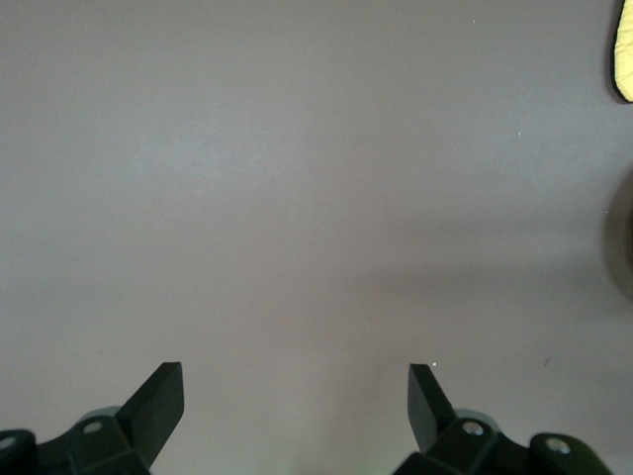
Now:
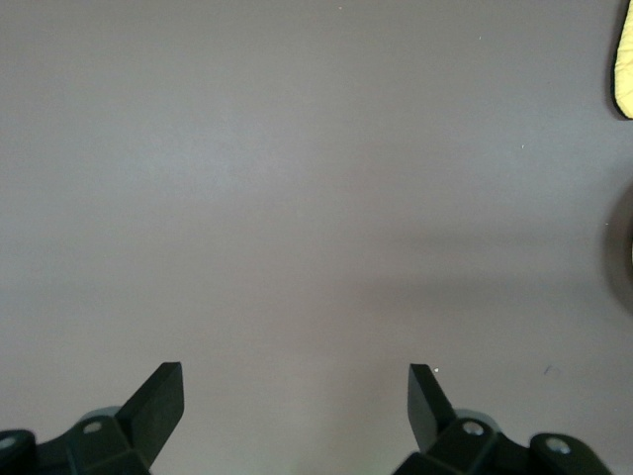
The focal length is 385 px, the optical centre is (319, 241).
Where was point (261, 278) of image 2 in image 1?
[254, 274]
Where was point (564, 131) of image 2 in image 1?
[562, 116]
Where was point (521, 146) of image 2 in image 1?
[518, 134]
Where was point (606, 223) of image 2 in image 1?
[606, 210]
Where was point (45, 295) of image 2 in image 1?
[36, 296]
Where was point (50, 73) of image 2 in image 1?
[31, 68]
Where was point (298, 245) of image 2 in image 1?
[290, 240]
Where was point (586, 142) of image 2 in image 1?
[584, 127]
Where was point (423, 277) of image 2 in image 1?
[420, 270]
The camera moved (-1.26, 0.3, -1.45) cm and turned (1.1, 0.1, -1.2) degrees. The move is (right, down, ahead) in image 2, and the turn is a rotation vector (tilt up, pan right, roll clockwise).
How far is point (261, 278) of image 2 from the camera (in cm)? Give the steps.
In image 1: (254, 274)
Lens distortion: small
Corrected for the turn = (254, 274) rotated by (-1.1, -0.1, 1.2) degrees = (252, 280)
Disparity in x = 252 - 261 = -9 px, too small to triangulate
Estimated depth ≈ 64.9 cm
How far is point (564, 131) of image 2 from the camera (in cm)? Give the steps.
In image 1: (562, 116)
Lens distortion: small
Corrected for the turn = (562, 116) rotated by (-1.1, -0.1, 1.2) degrees = (562, 129)
Disparity in x = 562 - 564 = -2 px, too small to triangulate
Estimated depth ≈ 59.9 cm
